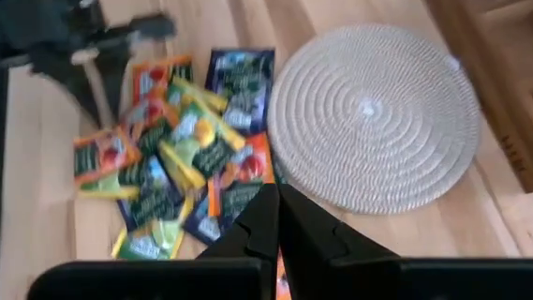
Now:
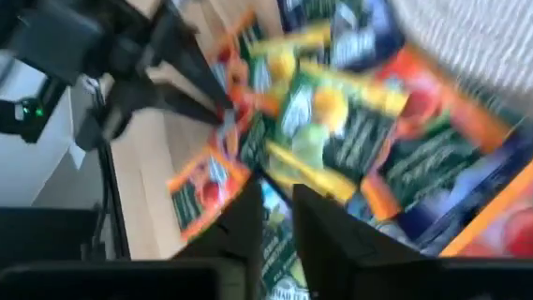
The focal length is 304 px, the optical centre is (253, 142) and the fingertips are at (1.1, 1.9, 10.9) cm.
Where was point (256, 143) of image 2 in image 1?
[153, 138]
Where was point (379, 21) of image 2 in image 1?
[258, 114]
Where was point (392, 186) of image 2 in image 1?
[224, 200]
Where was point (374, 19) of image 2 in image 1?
[256, 111]
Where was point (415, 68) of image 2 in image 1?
[261, 149]
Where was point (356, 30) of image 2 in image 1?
[244, 111]
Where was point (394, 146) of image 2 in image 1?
[234, 182]
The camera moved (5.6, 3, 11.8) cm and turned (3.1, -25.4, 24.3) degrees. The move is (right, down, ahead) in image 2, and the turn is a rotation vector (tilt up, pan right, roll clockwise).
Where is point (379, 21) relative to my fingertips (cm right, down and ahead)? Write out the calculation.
Same point in image 1: (258, 114)
Lens distortion: small
Without the rotation = (258, 114) rotated by (-3.1, 25.4, -24.3) degrees = (388, 98)
Shift in y = 98 - 21 = 77 px
Pixels from centre = 98 - 142 = -44 px
Depth = (focal length * move down - pixels from centre * move ahead) / shift = (304 * 3 - (-44) * 11.8) / 77 = (912 - (-519.2)) / 77 = 1431.2 / 77 = 18.6 cm
Right of the camera = (x - centre x) * depth / focal length = (379 - 253) * 18.6 / 304 = 7.7 cm
Down from the camera = (y - centre y) * depth / focal length = (21 - 142) * 18.6 / 304 = -7.4 cm
Offset = (right, down, depth) - fingertips = (7.7, -7.4, 18.6) - (1.1, 1.9, 10.9) = (6.6, -9.3, 7.7) cm
Between the fingers? no
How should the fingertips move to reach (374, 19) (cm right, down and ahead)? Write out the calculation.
Same point in image 1: (256, 111)
Lens distortion: small
Without the rotation = (256, 111) rotated by (-3.1, 25.4, -24.3) degrees = (385, 96)
Shift in y = 96 - 19 = 77 px
Pixels from centre = 96 - 142 = -46 px
Depth = (focal length * move down - pixels from centre * move ahead) / shift = (304 * 3 - (-46) * 11.8) / 77 = (912 - (-542.8)) / 77 = 1454.8 / 77 = 18.9 cm
Right of the camera = (x - centre x) * depth / focal length = (374 - 253) * 18.9 / 304 = 7.5 cm
Down from the camera = (y - centre y) * depth / focal length = (19 - 142) * 18.9 / 304 = -7.6 cm
Offset = (right, down, depth) - fingertips = (7.5, -7.6, 18.9) - (1.1, 1.9, 10.9) = (6.4, -9.5, 8.0) cm
Between the fingers? no
